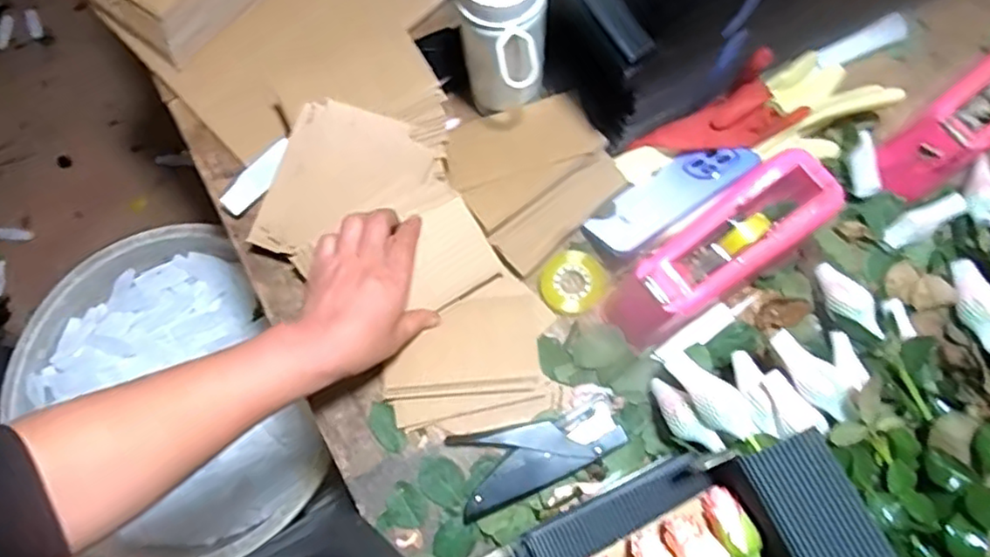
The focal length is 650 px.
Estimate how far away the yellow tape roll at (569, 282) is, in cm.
61.7
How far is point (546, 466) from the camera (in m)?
0.552
